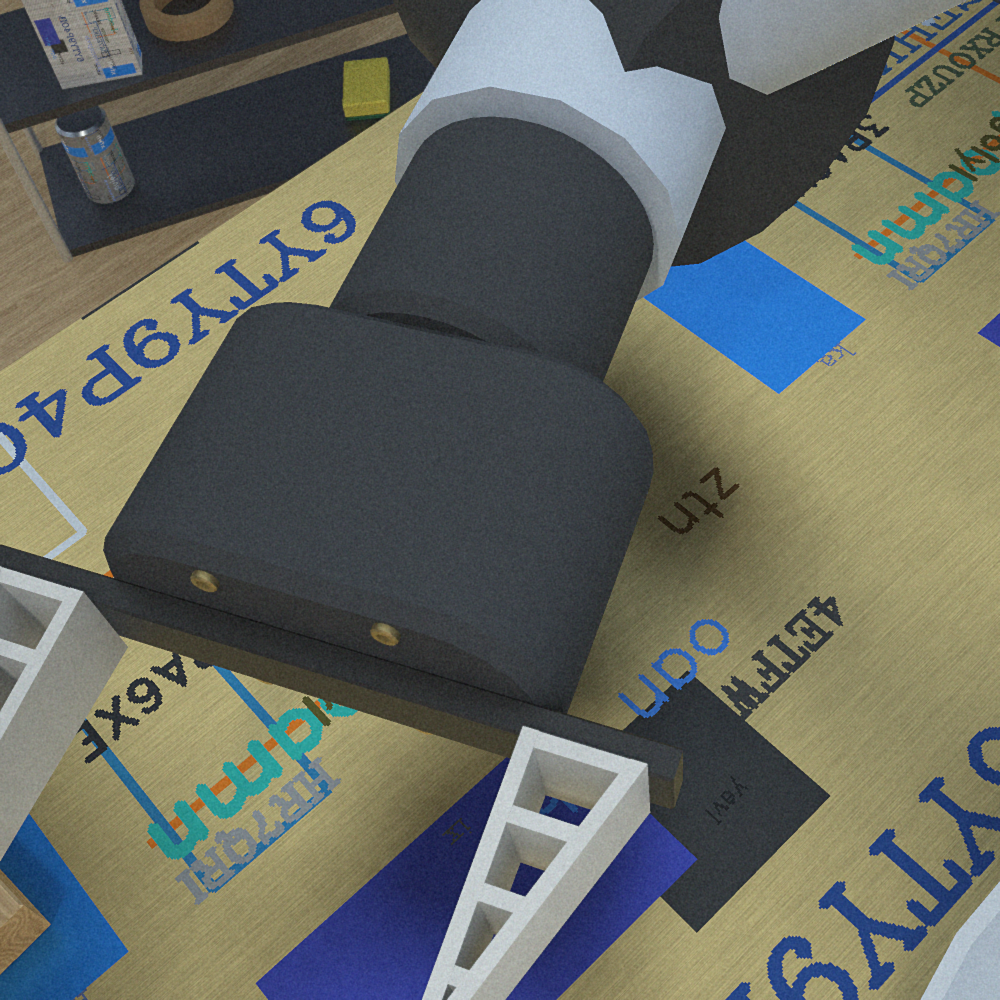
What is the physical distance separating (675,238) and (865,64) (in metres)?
0.07

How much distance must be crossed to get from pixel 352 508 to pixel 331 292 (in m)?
0.22

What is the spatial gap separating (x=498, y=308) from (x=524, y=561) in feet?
0.17

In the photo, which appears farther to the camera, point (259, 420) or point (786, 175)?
point (786, 175)

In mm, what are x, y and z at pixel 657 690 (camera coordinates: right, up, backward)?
(41, -50, -336)

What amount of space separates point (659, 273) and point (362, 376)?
86 mm

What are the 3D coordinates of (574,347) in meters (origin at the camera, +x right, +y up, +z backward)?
(0.014, 0.029, -0.245)

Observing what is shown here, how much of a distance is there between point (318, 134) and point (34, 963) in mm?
1579

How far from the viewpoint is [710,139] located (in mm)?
284

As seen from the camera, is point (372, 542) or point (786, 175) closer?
point (372, 542)

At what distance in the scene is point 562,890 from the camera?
19.7 centimetres

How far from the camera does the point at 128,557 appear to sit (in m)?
0.22

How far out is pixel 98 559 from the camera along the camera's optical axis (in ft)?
1.23

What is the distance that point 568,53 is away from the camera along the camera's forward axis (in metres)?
0.26

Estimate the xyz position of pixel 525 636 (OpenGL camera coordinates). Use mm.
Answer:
(4, -22, -207)

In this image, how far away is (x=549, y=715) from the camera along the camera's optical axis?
211 millimetres

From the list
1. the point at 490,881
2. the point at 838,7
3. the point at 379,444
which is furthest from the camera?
the point at 838,7

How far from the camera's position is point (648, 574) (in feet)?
1.17

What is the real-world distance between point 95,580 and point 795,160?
0.637 ft

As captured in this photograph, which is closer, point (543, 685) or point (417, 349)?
point (543, 685)

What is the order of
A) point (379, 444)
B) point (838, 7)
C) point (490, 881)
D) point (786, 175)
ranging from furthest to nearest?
1. point (786, 175)
2. point (838, 7)
3. point (379, 444)
4. point (490, 881)

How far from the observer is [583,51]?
0.26 meters

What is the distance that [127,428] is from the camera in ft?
1.31
